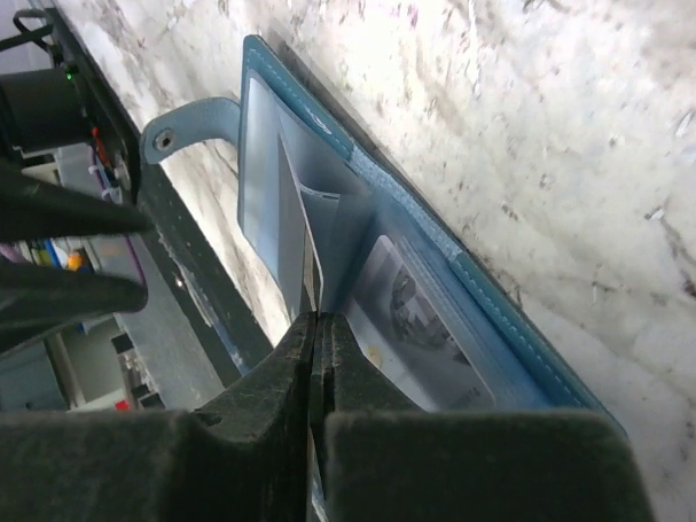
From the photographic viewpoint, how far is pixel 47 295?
15.2 cm

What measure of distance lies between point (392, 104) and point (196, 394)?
427mm

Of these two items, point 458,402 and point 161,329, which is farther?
point 161,329

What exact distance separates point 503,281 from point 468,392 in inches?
1.34

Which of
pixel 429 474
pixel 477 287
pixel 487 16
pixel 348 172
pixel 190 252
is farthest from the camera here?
pixel 190 252

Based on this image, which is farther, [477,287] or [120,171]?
[120,171]

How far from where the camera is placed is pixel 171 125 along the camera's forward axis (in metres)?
0.197

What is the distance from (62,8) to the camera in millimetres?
411

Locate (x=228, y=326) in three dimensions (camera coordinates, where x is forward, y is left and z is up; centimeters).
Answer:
(32.6, 7.8, -4.3)

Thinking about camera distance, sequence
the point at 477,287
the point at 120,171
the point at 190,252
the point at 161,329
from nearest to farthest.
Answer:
1. the point at 477,287
2. the point at 190,252
3. the point at 120,171
4. the point at 161,329

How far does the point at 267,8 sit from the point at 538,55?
10.4cm

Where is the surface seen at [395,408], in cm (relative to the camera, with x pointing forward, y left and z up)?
(7.8, -0.7, -2.3)

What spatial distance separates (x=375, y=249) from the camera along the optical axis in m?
0.149

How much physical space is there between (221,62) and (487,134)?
138 mm

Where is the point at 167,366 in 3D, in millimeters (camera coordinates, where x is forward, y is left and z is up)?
(579, 211, -123)

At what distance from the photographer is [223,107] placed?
0.201 metres

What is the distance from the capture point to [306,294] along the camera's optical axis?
0.173 m

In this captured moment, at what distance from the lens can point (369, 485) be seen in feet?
0.101

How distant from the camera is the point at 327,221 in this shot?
15.0cm

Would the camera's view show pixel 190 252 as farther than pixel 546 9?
Yes

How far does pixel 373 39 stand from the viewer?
0.428 ft

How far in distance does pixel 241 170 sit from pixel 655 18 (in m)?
0.147

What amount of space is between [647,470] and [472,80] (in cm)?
9.4
